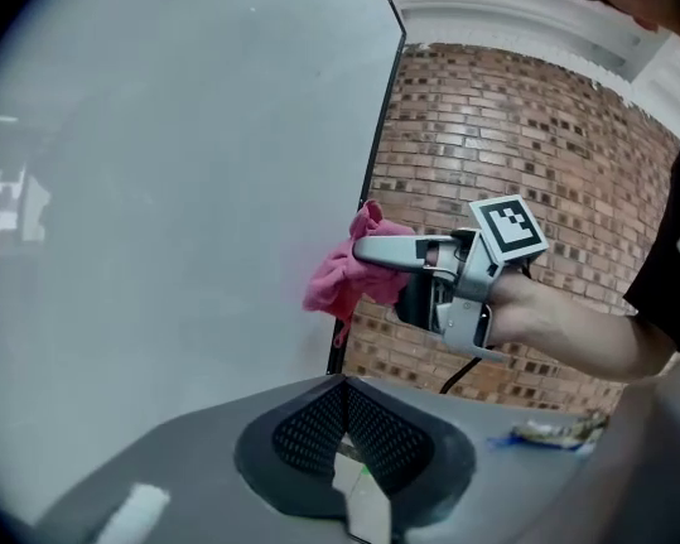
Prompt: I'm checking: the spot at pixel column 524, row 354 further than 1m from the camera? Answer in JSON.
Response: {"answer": false}

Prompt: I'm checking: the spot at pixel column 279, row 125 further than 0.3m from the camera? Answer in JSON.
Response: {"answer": false}

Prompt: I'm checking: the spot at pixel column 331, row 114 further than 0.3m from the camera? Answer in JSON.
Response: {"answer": false}

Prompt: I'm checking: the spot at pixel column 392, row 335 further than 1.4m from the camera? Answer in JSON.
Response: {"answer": false}

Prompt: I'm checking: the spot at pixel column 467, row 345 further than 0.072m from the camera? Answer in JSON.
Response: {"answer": true}

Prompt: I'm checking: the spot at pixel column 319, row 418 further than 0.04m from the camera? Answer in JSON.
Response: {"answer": true}

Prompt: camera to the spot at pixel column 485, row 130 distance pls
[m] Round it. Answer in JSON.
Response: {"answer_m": 0.56}

